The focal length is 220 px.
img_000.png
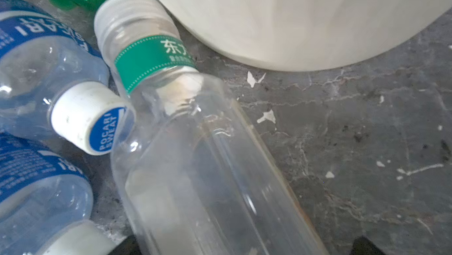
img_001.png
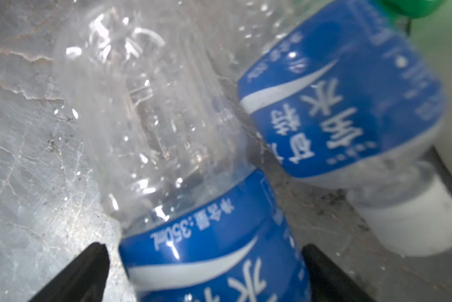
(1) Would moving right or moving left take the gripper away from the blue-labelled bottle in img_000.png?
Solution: Right.
